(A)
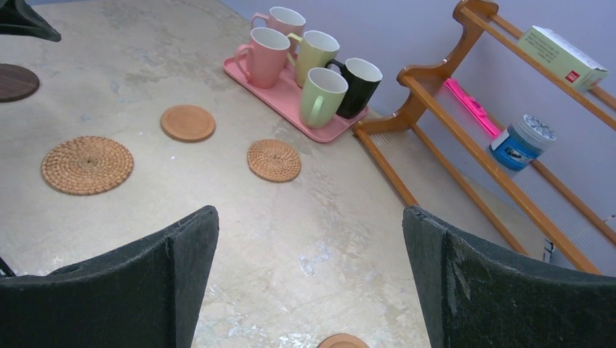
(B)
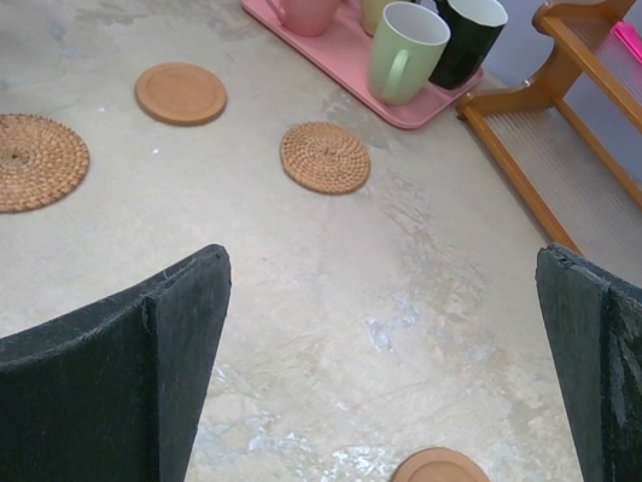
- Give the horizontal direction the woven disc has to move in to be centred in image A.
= right
